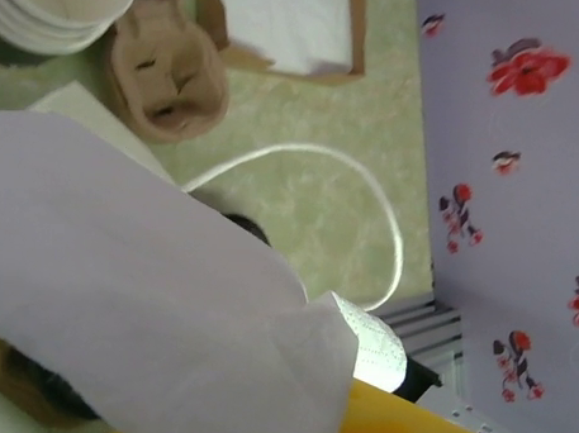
Operator: Point (98, 239) or point (558, 120), farther from camera? Reply in plain English.
Robot: That's point (558, 120).
Operator: Order point (312, 147) and point (398, 212) by distance to the camera: which is closest? Reply in plain English.
Robot: It's point (312, 147).
Operator: Estimate depth: point (550, 1). Answer in millimetres. Reply in plain English.
Robot: It's 704 mm away.
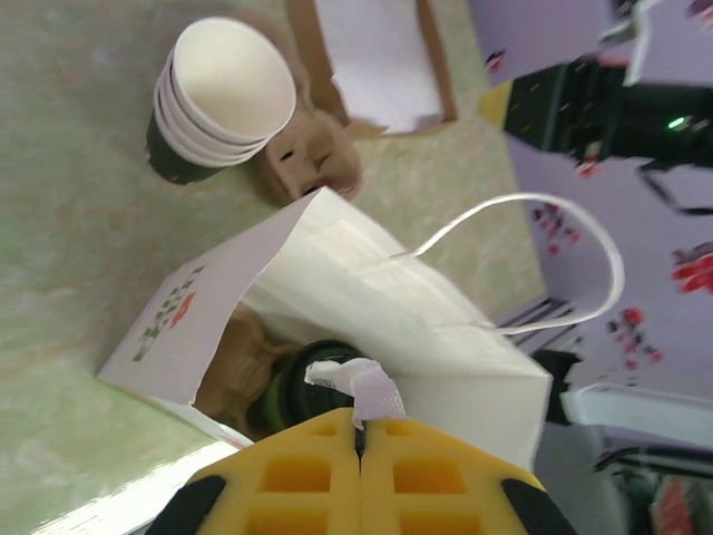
Operator: Point (487, 251) or point (13, 130), farther from camera? Reply in plain English.
Robot: That's point (487, 251).
Operator: Order point (44, 246) and point (440, 94) by distance to the camera: which is closest? Reply in plain English.
Robot: It's point (44, 246).
Operator: Estimate depth: point (378, 398). Answer in millimetres. Reply in plain English.
Robot: It's 92 mm away.
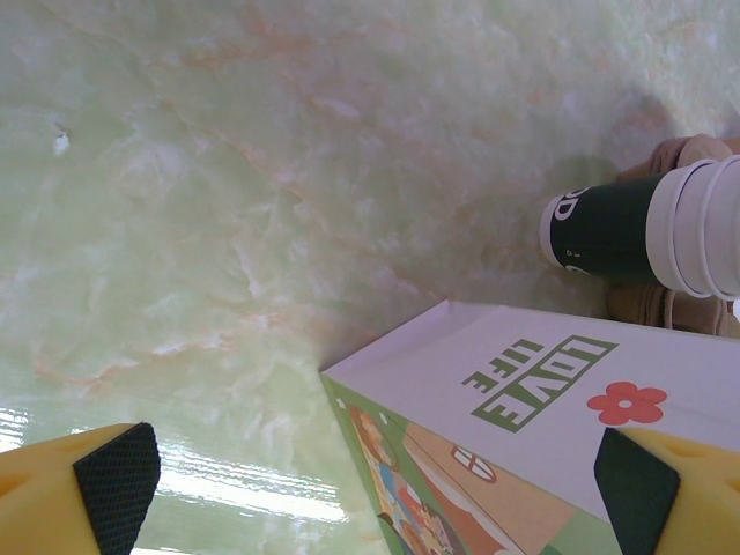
Operator: Point (95, 49) or point (333, 467), farther from camera? Reply in plain English.
Robot: That's point (333, 467).
Operator: Order point (616, 511) and point (217, 289) by distance to the camera: which is closest? Reply in plain English.
Robot: It's point (616, 511).
Operator: Estimate depth: point (416, 104). Answer in millimetres. Reply in plain English.
Robot: It's 305 mm away.
